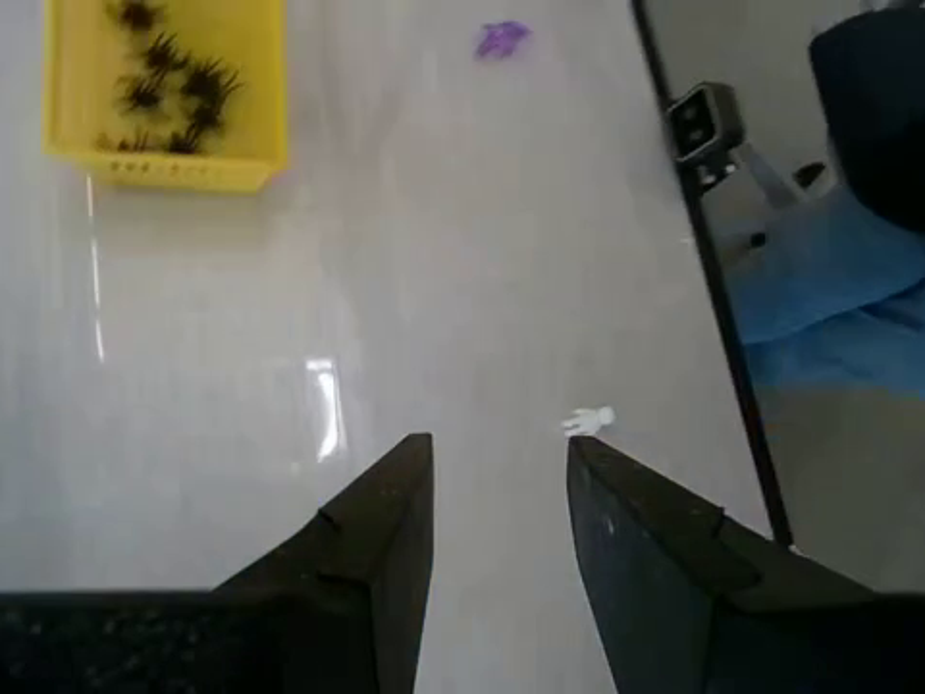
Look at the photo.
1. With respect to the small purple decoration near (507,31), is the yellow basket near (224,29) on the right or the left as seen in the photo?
Left.
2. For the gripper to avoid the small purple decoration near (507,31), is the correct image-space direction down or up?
Down.
